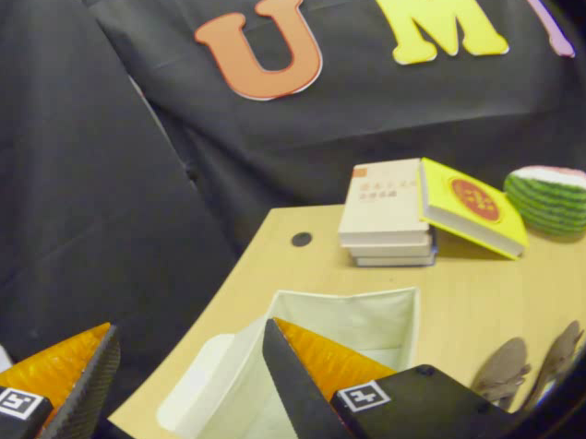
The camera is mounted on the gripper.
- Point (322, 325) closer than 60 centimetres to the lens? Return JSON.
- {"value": true}
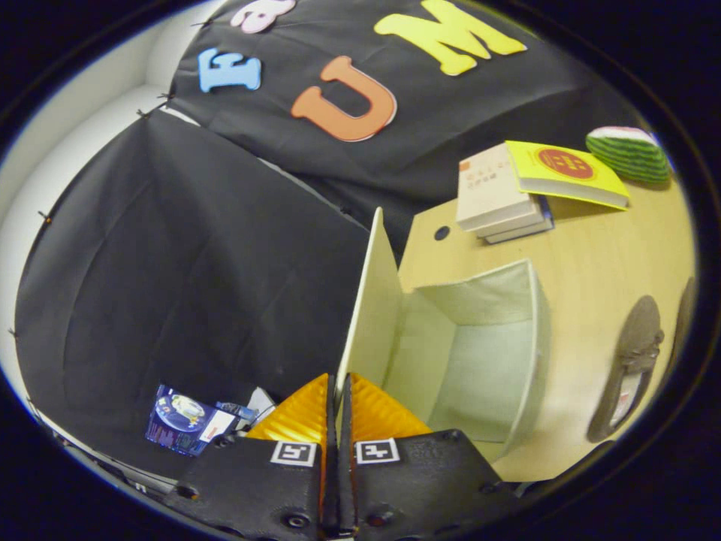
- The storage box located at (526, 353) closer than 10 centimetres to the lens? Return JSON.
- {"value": false}
